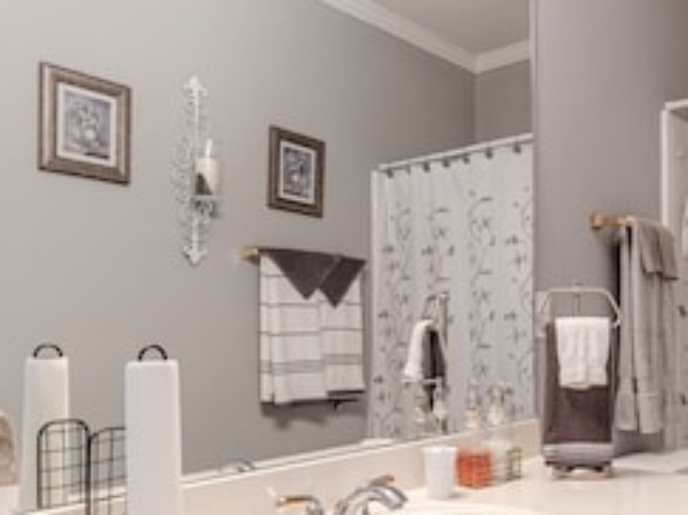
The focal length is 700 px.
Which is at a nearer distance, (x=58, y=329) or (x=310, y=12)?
(x=58, y=329)

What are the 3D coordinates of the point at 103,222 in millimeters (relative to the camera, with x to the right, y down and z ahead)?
(-299, -36, 990)

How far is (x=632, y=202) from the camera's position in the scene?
197cm

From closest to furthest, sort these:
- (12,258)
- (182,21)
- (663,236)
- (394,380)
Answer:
(12,258), (182,21), (394,380), (663,236)

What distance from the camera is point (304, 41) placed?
1260 millimetres

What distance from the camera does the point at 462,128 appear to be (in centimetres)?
153

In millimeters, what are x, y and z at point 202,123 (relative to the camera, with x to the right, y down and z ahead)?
(-189, -184, 1095)

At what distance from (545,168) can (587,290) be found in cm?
32

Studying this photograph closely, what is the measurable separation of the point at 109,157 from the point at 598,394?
41.5 inches

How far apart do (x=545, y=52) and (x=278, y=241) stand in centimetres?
92

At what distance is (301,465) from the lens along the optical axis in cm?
113

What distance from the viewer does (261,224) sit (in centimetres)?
115

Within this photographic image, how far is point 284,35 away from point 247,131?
19 centimetres

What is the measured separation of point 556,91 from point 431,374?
31.6 inches

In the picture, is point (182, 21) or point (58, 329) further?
point (182, 21)

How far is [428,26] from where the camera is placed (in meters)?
1.51

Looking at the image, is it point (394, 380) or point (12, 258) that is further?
point (394, 380)

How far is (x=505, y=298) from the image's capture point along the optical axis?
1.55 meters

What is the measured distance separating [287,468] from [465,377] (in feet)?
1.64

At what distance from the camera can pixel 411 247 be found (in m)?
1.38

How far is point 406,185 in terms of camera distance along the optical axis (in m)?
1.39

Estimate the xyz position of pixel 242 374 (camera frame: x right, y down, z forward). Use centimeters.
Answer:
(-14, 19, 109)

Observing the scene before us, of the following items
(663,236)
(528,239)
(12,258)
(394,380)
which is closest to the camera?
(12,258)
